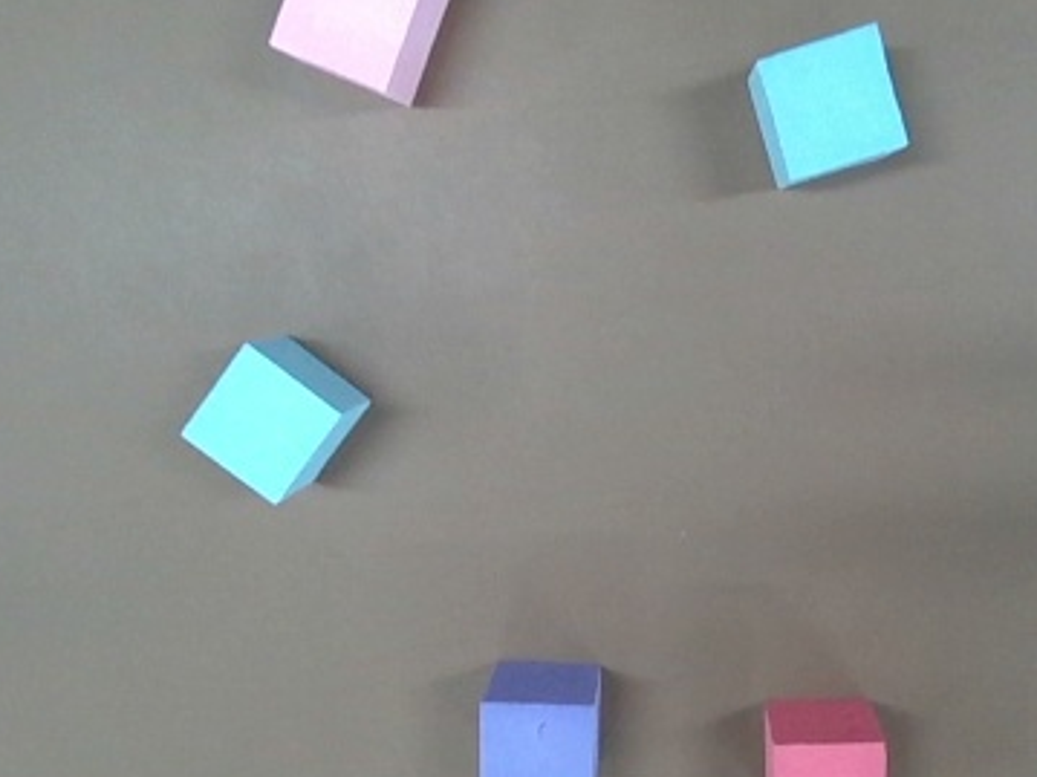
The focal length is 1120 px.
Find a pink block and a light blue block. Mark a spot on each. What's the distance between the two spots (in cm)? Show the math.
Pink block: at (362, 7), depth ~ 53.2 cm
Light blue block: at (278, 411), depth ~ 56.3 cm
Offset in the image plane ~ 19.8 cm
Depth offset = 56.3 - 53.2 = 3.1 cm
Total distance = sqrt(offset in the image plane**2 + depth offset**2) = sqrt(19.8**2 + 3.1**2) = 20.0 cm
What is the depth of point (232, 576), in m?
0.640
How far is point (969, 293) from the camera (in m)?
0.609
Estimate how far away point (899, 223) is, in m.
0.603
